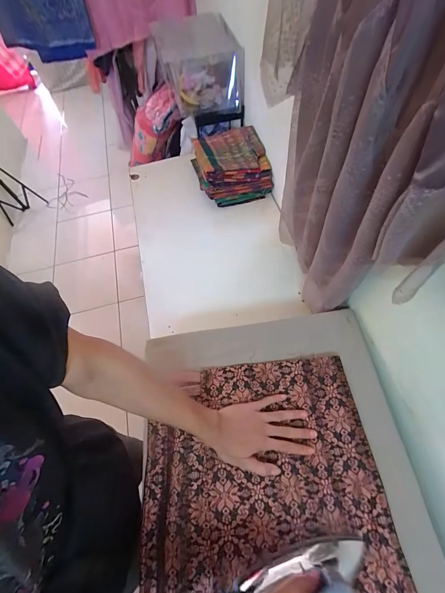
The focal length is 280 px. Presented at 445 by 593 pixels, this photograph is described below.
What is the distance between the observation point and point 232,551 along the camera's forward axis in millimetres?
454

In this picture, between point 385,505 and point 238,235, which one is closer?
point 385,505

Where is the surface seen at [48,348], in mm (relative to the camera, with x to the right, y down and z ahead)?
(-183, 55, 294)

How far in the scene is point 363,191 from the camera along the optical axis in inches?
17.86

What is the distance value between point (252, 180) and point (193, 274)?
400 millimetres

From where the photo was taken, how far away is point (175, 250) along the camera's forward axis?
1101mm

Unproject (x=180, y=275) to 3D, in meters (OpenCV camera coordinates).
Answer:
(-0.161, -0.080, 1.075)

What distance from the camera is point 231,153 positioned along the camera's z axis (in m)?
1.06

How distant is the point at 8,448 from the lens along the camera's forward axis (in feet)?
0.85

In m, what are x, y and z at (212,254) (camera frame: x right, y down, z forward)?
(-0.037, -0.158, 1.058)

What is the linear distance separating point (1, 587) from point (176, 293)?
2.706 ft

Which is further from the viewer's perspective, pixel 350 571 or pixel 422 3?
pixel 350 571

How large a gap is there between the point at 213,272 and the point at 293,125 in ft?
1.82

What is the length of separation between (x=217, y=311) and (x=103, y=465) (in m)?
0.50

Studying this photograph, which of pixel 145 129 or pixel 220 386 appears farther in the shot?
pixel 145 129

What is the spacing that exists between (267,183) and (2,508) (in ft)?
3.37

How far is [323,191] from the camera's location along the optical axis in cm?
56.9

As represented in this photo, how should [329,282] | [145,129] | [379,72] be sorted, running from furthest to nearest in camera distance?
1. [145,129]
2. [329,282]
3. [379,72]

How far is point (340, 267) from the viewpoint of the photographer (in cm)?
59.1

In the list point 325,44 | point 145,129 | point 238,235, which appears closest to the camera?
point 325,44

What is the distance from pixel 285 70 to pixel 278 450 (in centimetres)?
73.0

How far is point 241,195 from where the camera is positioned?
40.55 inches

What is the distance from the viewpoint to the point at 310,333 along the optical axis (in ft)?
2.11
